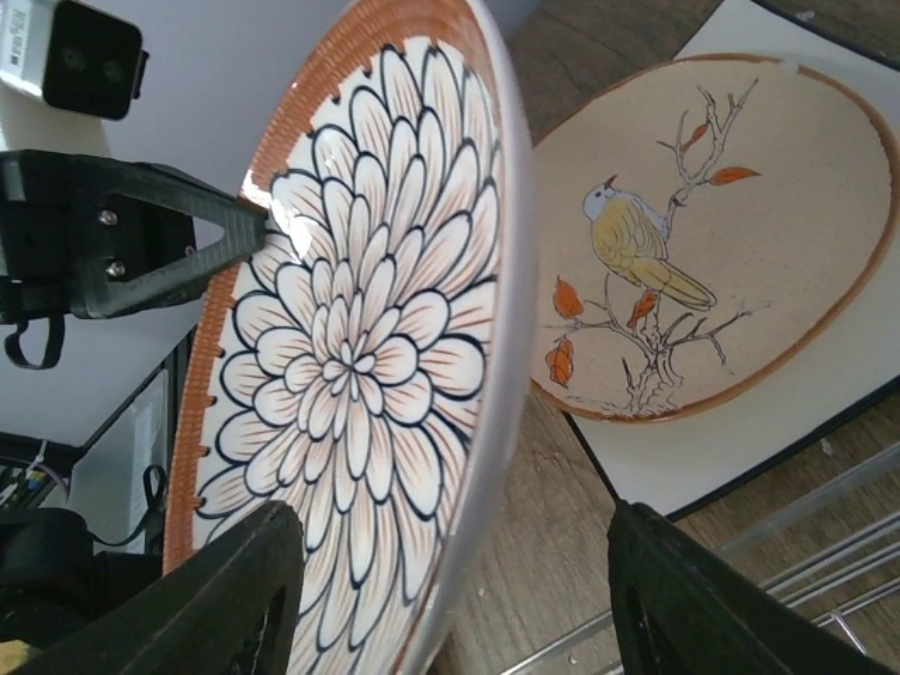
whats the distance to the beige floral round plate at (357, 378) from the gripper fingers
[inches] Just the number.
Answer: 3.1
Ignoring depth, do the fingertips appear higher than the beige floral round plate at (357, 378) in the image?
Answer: no
